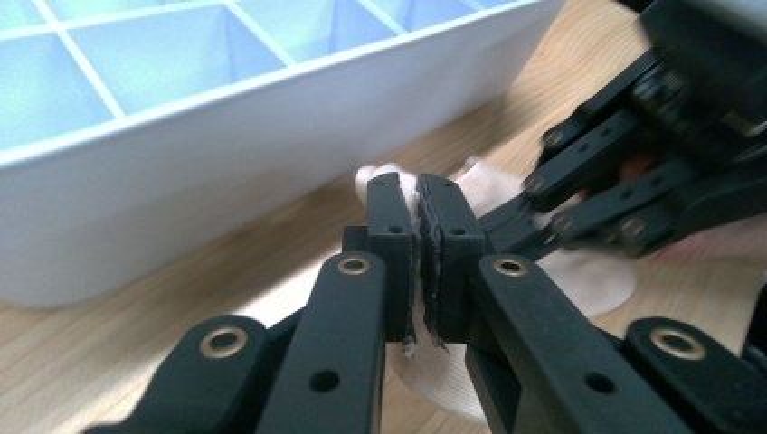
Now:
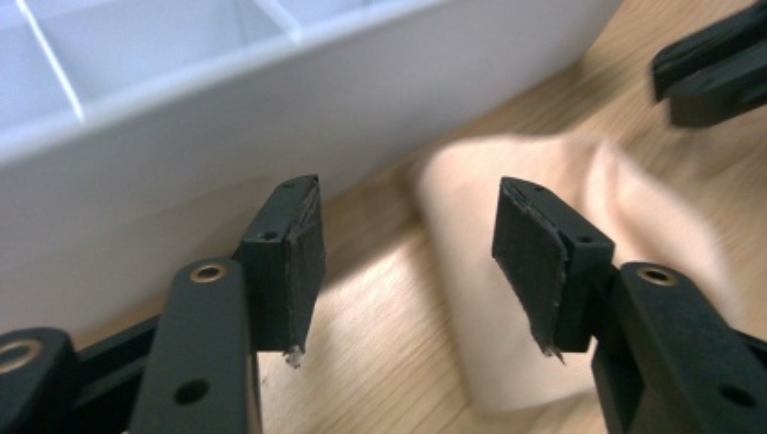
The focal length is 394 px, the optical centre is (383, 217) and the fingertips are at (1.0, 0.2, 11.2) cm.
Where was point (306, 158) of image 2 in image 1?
[281, 160]
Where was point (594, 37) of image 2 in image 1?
[512, 78]
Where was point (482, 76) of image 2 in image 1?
[420, 106]
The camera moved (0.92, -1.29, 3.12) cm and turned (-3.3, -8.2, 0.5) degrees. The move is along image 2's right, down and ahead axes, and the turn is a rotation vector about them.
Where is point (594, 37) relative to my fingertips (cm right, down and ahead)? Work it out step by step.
In image 1: (512, 78)
Lens distortion: small, but the shift is too small to rely on once the turn is undone
Depth ≈ 19.9 cm
Right of the camera = (x - centre x) * depth / focal length = (594 - 383) * 19.9 / 394 = 10.7 cm
Down from the camera = (y - centre y) * depth / focal length = (37 - 217) * 19.9 / 394 = -9.1 cm
Offset = (right, down, depth) - fingertips = (10.7, -9.1, 19.9) - (1.0, 0.2, 11.2) = (9.7, -9.3, 8.7) cm
Between the fingers? no
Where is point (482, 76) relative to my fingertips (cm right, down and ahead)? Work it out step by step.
In image 1: (420, 106)
Lens distortion: small
Without the rotation = (420, 106) rotated by (3.3, 8.2, -0.5) degrees = (478, 77)
Shift in x = 478 - 482 = -4 px, too small to triangulate
Depth ≈ 15.2 cm
Right of the camera = (x - centre x) * depth / focal length = (482 - 383) * 15.2 / 394 = 3.8 cm
Down from the camera = (y - centre y) * depth / focal length = (76 - 217) * 15.2 / 394 = -5.4 cm
Offset = (right, down, depth) - fingertips = (3.8, -5.4, 15.2) - (1.0, 0.2, 11.2) = (2.8, -5.6, 4.0) cm
Between the fingers? no
